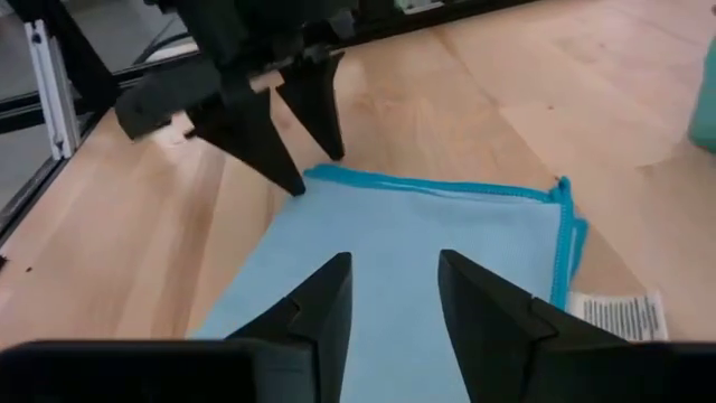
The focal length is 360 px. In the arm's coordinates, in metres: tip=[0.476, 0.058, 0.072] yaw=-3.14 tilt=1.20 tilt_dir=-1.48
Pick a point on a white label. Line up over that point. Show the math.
White label: pixel (616, 308)
Going straight down, the gripper lands at: (421, 372)
Error right in the image ≈ 0.093 m
Error up in the image ≈ 0.022 m
Image right, in the arm's axes = (cos(yaw), sin(yaw)) = (cos(-3.14), sin(-3.14)) = (-1.000, -0.002)
Image up, in the arm's axes = (-sin(yaw), cos(yaw)) = (0.002, -1.000)
Move = error right × image right + error up × image up = 0.093 × (-1.000, -0.002) + 0.022 × (0.002, -1.000) = (-0.093, -0.022) m
Target = tip + move = (0.476, 0.058) + (-0.093, -0.022) = (0.383, 0.036) m
Distance to move = √((-0.093)² + (-0.022)²) = 0.096 m
Lined up before the move (within 0.02 m)? 0.096 ≥ 0.02, so no
